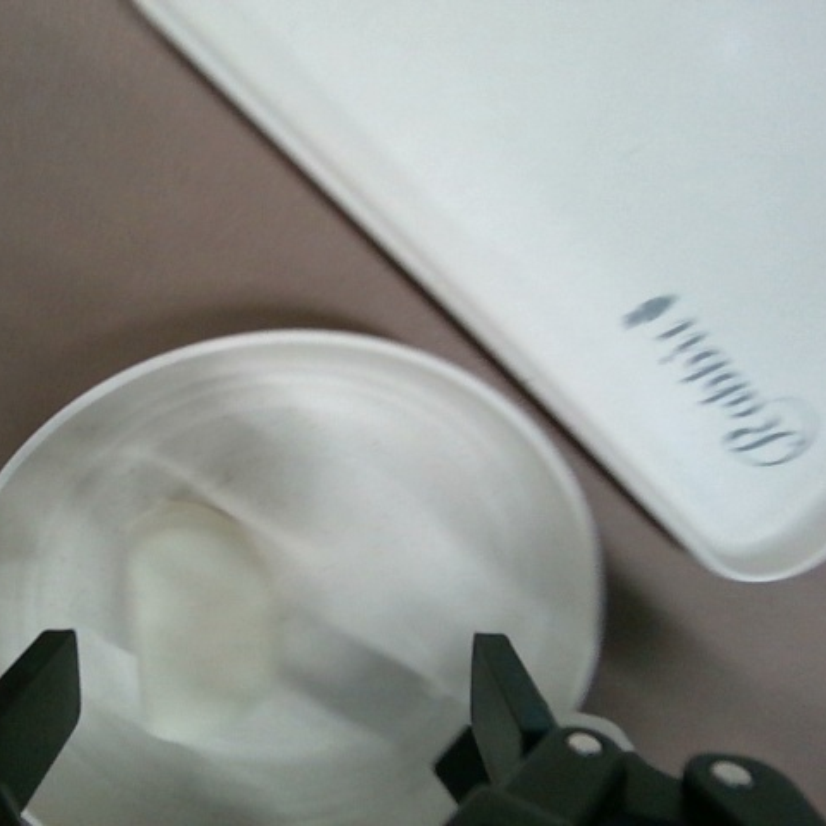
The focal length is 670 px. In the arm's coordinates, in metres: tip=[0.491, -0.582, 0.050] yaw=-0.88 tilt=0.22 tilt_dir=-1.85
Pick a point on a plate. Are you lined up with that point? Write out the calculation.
Plate: pixel (413, 463)
Spot straight below the gripper: (265, 585)
Gap right in the image ≈ 0.047 m
Gap up in the image ≈ 0.036 m
Image right, in the arm's axes = (cos(yaw), sin(yaw)) = (cos(-0.88), sin(-0.88)) = (0.637, -0.771)
Image up, in the arm's axes = (-sin(yaw), cos(yaw)) = (0.771, 0.637)
Move = gap right · image right + gap up · image up = 0.047 · (0.637, -0.771) + 0.036 · (0.771, 0.637) = (0.058, -0.013) m
Target = tip + move = (0.491, -0.582) + (0.058, -0.013) = (0.549, -0.595) m
Length of the move = √(0.058² + (-0.013)²) = 0.059 m
Lined up (within 0.02 m)? 0.059 ≥ 0.02, so no
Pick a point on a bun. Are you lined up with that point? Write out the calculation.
Bun: pixel (198, 603)
Spot straight below the gripper: (265, 585)
Gap right in the image ≈ -0.020 m
Gap up in the image ≈ -0.003 m
Image right, in the arm's axes = (cos(yaw), sin(yaw)) = (cos(-0.88), sin(-0.88)) = (0.637, -0.771)
Image up, in the arm's axes = (-sin(yaw), cos(yaw)) = (0.771, 0.637)
Move = gap right · image right + gap up · image up = -0.020 · (0.637, -0.771) + (-0.003) · (0.771, 0.637) = (-0.015, 0.014) m
Target = tip + move = (0.491, -0.582) + (-0.015, 0.014) = (0.476, -0.568) m
Length of the move = √((-0.015)² + 0.014²) = 0.021 m
Lined up (within 0.02 m)? 0.021 ≥ 0.02, so no
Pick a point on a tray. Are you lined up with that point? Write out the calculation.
Tray: pixel (536, 172)
Spot straight below the gripper: (265, 585)
Gap right in the image ≈ 0.081 m
Gap up in the image ≈ 0.120 m
Image right, in the arm's axes = (cos(yaw), sin(yaw)) = (cos(-0.88), sin(-0.88)) = (0.637, -0.771)
Image up, in the arm's axes = (-sin(yaw), cos(yaw)) = (0.771, 0.637)
Move = gap right · image right + gap up · image up = 0.081 · (0.637, -0.771) + 0.120 · (0.771, 0.637) = (0.144, 0.014) m
Target = tip + move = (0.491, -0.582) + (0.144, 0.014) = (0.635, -0.568) m
Length of the move = √(0.144² + 0.014²) = 0.145 m
Lined up (within 0.02 m)? 0.145 ≥ 0.02, so no
